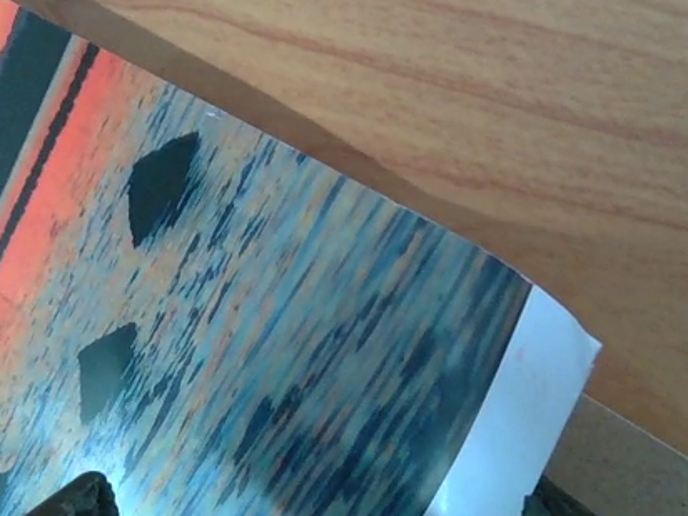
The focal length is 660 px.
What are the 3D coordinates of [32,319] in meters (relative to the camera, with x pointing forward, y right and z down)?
(0.123, -0.061, 0.012)

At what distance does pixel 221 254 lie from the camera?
0.11 metres

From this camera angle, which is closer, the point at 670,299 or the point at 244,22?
the point at 670,299

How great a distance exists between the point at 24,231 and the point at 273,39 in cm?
6.2

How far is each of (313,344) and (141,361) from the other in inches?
1.30

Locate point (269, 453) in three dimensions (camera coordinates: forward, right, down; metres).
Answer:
(0.108, -0.012, 0.033)

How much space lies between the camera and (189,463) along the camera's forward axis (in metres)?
0.11

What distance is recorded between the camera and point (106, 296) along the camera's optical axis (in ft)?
0.39

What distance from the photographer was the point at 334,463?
0.10 meters

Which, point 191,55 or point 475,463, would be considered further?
point 191,55

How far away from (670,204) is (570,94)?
0.075ft

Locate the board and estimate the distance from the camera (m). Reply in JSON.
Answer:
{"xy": [627, 471], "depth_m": 0.099}

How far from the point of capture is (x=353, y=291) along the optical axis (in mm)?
107

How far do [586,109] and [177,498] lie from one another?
3.69 inches

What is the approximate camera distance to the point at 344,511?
0.341 feet

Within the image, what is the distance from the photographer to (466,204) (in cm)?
10.9

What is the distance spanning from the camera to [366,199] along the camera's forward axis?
4.27 inches
